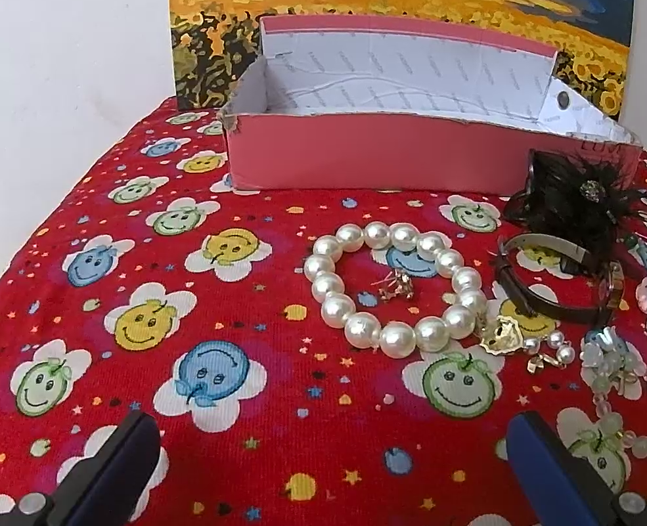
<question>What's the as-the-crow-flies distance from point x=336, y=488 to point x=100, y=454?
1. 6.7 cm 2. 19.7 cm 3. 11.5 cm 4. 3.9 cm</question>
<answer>1</answer>
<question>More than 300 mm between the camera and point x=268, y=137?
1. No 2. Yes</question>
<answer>1</answer>
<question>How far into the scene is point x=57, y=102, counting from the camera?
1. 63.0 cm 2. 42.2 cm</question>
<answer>2</answer>
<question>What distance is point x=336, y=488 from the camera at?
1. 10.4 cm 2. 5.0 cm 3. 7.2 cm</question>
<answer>1</answer>
